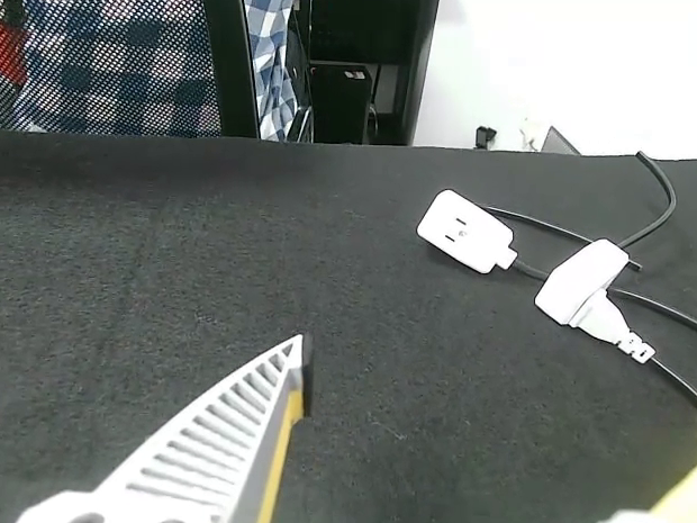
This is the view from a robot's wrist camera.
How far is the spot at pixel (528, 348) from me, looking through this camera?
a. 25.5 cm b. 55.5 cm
a. 25.5 cm
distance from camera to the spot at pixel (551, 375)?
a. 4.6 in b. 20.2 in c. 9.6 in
c. 9.6 in
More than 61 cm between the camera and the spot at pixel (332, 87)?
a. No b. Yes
b. Yes
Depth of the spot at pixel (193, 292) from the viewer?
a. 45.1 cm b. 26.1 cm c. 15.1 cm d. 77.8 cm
b. 26.1 cm
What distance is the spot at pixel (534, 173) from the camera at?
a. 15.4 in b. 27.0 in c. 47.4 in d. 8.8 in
a. 15.4 in
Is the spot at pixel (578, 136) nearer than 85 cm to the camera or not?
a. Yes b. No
b. No
